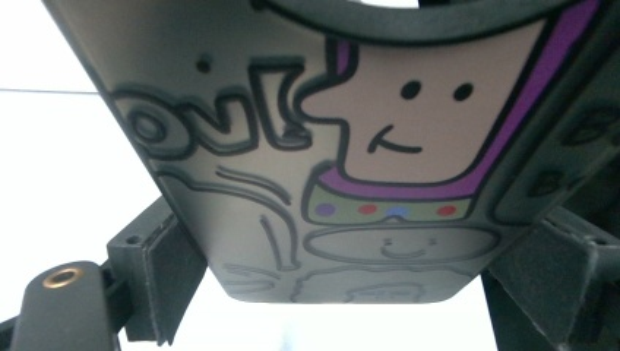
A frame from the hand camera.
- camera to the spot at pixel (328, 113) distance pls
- Depth: 0.042m.
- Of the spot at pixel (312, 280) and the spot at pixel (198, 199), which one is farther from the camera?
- That would be the spot at pixel (312, 280).
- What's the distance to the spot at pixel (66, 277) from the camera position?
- It's about 0.061m away.
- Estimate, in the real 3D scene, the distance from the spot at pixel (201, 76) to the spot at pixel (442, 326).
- Looks like 0.158m.
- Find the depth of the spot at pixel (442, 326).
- About 0.150m.
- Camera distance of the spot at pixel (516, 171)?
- 0.051m.
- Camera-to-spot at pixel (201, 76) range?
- Maybe 0.038m.
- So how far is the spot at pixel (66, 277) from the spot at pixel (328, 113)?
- Somewhere around 0.060m.
